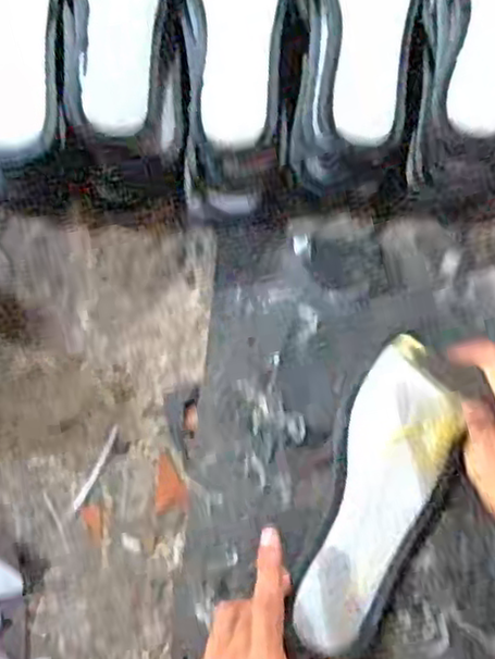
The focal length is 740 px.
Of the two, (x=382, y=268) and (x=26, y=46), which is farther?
(x=382, y=268)

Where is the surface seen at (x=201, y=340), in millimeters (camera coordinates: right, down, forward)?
(-37, 9, 585)

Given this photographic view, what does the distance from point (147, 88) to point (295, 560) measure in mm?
359

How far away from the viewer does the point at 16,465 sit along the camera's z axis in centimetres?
54.9

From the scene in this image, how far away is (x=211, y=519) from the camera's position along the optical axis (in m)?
0.533

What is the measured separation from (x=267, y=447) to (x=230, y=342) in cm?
8.8

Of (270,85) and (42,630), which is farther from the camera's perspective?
(270,85)

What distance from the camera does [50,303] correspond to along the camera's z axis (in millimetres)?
594

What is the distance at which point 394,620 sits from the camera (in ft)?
1.690

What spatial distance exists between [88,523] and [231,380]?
5.98 inches

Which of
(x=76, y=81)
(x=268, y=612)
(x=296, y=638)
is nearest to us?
(x=268, y=612)

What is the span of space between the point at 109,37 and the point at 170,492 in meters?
0.343

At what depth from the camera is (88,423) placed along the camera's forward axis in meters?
0.566

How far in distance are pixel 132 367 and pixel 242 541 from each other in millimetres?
160

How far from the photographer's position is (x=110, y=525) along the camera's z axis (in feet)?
1.777

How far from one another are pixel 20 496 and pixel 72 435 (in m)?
0.059

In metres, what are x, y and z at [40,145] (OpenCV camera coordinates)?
(-0.154, -0.137, 0.546)

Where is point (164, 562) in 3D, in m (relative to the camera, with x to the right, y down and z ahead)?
(-0.061, 0.172, 0.538)

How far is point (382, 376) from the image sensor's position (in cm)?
54.9

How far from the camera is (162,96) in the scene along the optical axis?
573 millimetres

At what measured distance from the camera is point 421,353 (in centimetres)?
52.0

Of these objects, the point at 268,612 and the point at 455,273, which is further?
the point at 455,273

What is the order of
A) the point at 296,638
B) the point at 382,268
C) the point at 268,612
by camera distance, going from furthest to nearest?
the point at 382,268
the point at 296,638
the point at 268,612
